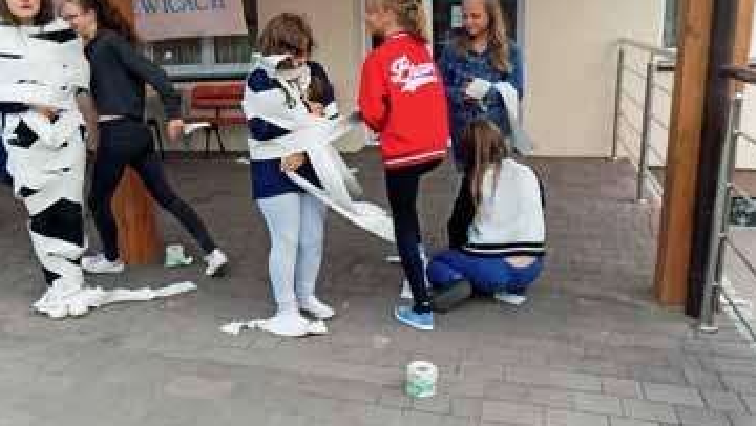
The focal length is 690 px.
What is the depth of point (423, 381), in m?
2.46
